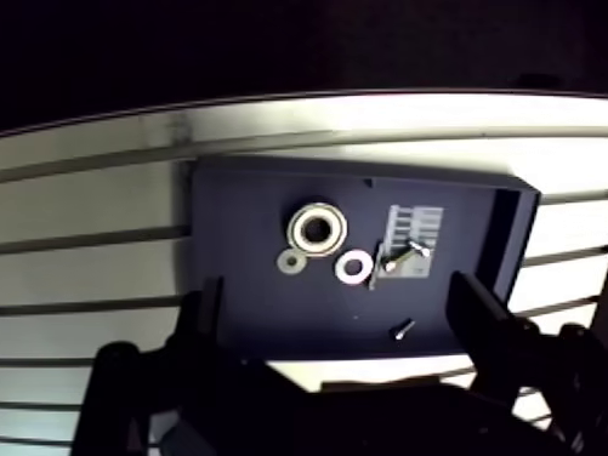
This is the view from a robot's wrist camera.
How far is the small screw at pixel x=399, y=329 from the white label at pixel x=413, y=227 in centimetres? 7.6 cm
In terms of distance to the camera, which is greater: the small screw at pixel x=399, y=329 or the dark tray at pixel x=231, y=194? The small screw
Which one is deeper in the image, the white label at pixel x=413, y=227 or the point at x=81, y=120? The white label at pixel x=413, y=227
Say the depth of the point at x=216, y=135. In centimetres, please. 25.4 cm
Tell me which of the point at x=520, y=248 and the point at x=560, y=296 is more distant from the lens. The point at x=560, y=296
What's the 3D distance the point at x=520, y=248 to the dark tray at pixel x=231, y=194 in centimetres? 18.7 cm
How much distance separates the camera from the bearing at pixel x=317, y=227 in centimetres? 27.7 cm
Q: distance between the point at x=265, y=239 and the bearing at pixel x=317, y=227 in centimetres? 3.2 cm
